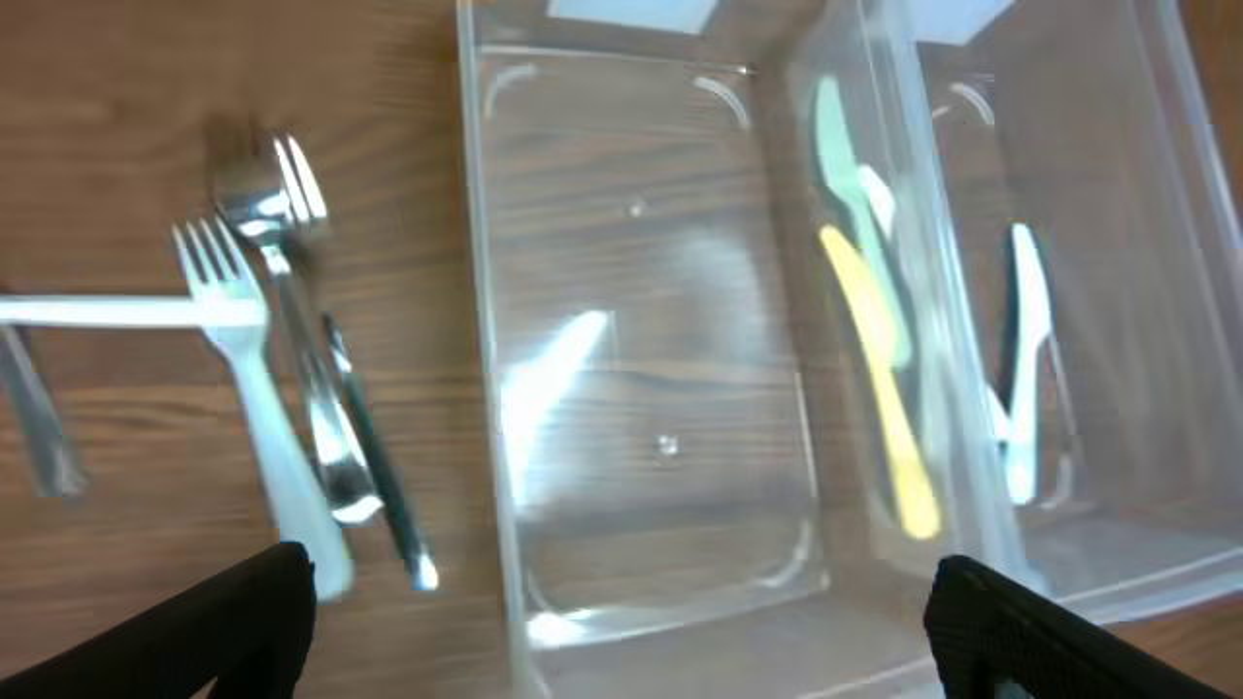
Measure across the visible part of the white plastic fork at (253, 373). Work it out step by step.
True span ≈ 16.6 cm
Edges: (202, 220), (328, 598)
Apparent span = √((328 − 202)² + (598 − 220)²) = 398 px
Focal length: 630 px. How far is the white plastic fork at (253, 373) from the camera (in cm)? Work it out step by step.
Depth = focal length × true span / apparent span = 630 × 16.6 / 398 = 26.3 cm
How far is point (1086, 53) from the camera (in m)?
0.36
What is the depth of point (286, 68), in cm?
28.6
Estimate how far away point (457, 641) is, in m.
0.27
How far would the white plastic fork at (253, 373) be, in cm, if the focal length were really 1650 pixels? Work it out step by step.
Depth = focal length × true span / apparent span = 1650 × 16.6 / 398 = 68.8 cm
